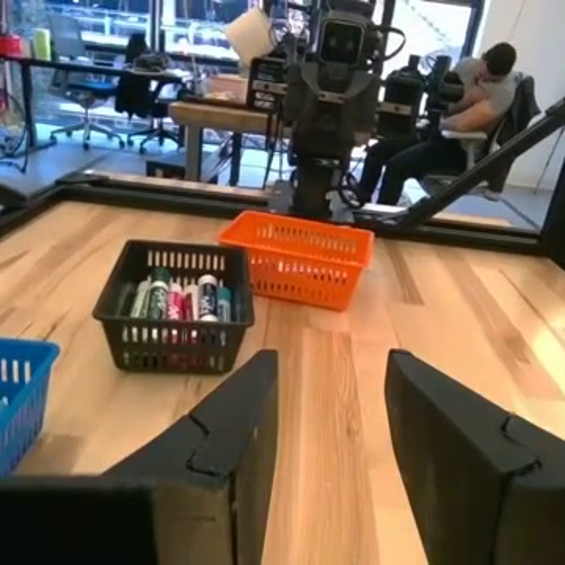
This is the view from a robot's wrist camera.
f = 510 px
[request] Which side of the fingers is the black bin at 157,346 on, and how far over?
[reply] 0.106 meters left
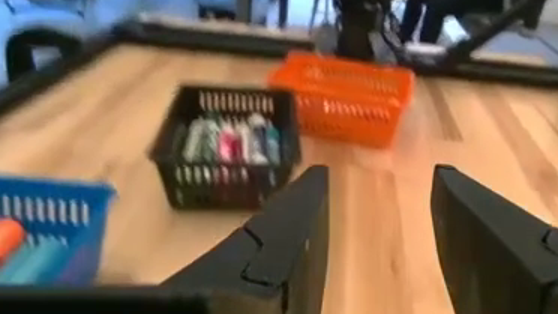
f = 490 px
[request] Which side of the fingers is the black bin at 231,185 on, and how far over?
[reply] 0.093 meters left
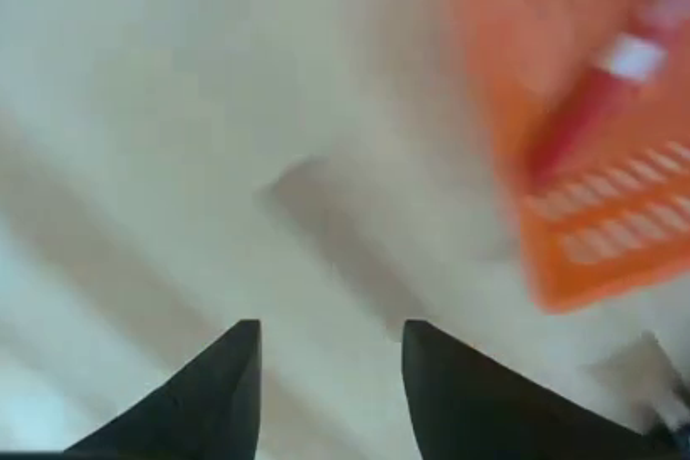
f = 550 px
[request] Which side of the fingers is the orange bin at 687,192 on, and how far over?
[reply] 0.116 meters right
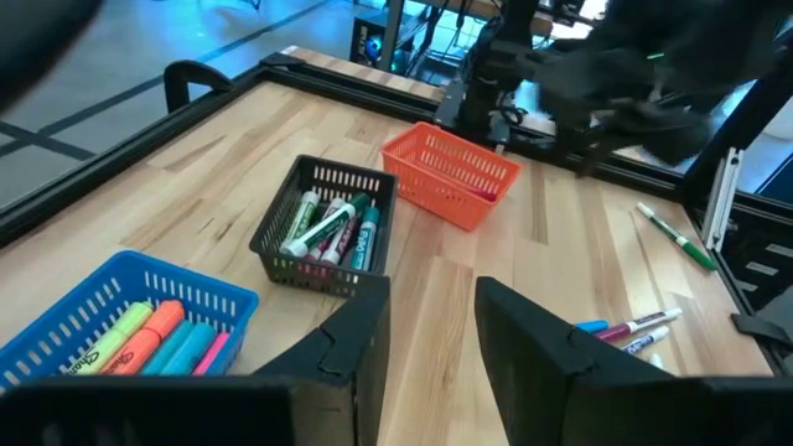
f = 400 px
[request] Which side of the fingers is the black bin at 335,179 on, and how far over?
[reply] 0.083 meters left
